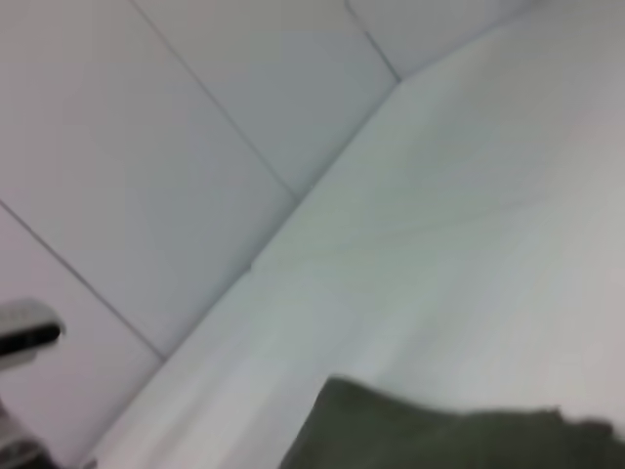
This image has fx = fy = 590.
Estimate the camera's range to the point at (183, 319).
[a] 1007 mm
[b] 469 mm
a
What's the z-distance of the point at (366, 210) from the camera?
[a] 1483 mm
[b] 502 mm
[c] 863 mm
c
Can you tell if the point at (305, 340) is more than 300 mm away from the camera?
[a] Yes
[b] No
a
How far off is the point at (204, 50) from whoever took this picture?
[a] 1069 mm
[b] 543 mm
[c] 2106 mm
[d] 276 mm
a
